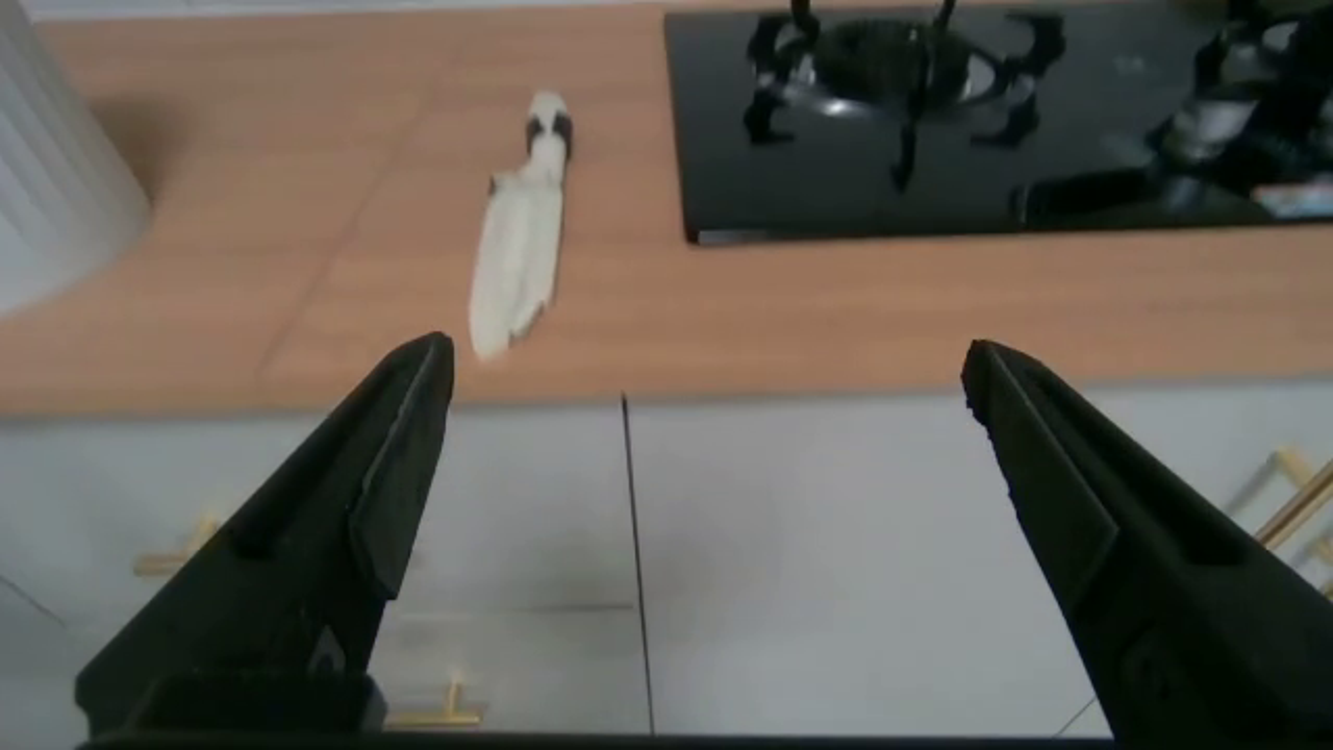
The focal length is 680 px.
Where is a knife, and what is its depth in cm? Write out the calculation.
Position in the image: (525, 209)
Edge pixels: (483, 221), (560, 232)
Size in pixels = sqrt((560 - 483)^2 + (232 - 221)^2) = 78 px
Real size ≈ 4.2 cm
Distance = focal length * real size / size in pixels = 680 * 4.2 / 78 = 36.6 cm
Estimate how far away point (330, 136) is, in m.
0.47
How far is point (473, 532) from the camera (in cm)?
40.3
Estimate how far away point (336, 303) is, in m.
0.33
